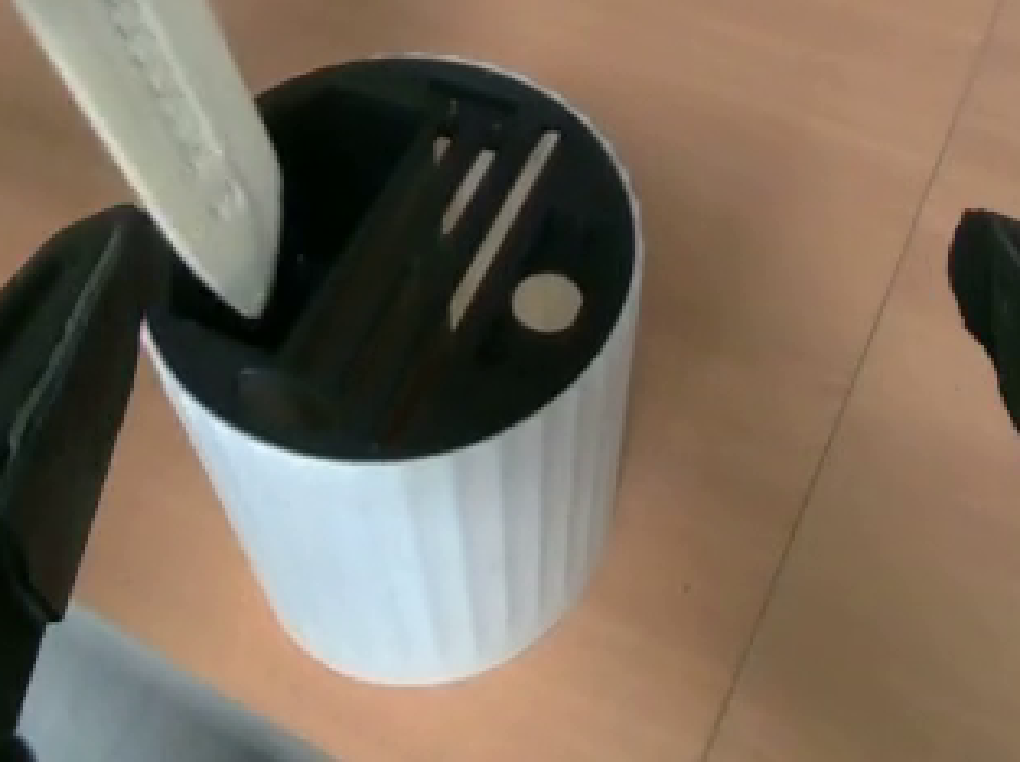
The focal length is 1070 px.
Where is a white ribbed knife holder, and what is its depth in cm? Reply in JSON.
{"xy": [402, 411], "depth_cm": 28.9}
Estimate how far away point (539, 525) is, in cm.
33.6
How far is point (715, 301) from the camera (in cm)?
49.3
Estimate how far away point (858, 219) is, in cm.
51.5
